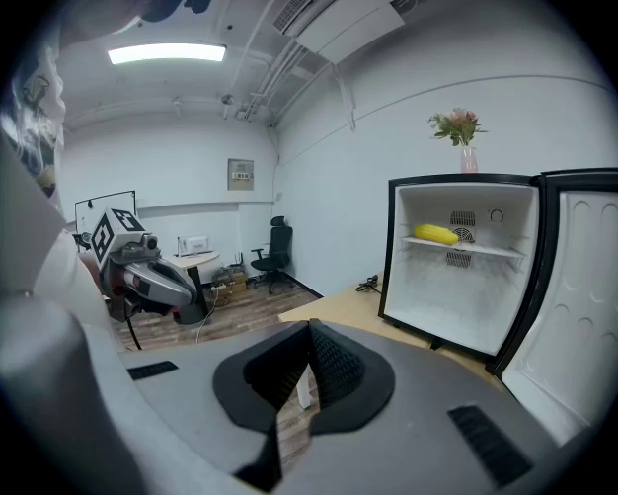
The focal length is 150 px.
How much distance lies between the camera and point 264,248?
109.43 inches

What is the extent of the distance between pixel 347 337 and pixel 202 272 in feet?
9.358

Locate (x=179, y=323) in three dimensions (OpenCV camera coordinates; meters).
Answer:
(-1.555, 0.916, 1.343)

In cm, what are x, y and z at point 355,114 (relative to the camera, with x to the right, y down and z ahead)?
(47.3, -135.0, 116.7)

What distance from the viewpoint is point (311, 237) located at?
2074 mm

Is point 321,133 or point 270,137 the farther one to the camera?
point 270,137

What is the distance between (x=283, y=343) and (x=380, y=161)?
1433mm

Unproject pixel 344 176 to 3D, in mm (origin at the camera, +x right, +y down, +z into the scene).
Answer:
(368, -748, 1455)

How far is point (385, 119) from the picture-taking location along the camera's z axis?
0.953 metres

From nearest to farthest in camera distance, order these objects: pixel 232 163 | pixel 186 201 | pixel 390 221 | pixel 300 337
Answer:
1. pixel 300 337
2. pixel 390 221
3. pixel 186 201
4. pixel 232 163

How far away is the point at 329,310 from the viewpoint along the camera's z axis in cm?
58.4

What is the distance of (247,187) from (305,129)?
1.379m

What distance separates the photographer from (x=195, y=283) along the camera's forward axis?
150.7 centimetres

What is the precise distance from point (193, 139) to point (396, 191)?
9.965 feet

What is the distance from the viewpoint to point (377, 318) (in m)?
0.505

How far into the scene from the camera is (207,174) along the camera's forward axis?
6.690 feet

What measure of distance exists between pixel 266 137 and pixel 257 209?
1458 mm

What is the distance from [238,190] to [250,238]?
2.927ft

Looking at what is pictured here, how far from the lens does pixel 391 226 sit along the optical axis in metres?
0.415

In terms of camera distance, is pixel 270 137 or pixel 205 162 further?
pixel 270 137

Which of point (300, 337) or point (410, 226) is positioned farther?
point (410, 226)

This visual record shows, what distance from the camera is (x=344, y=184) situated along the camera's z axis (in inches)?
57.88

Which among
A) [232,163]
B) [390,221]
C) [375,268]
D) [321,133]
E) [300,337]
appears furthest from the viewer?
[232,163]
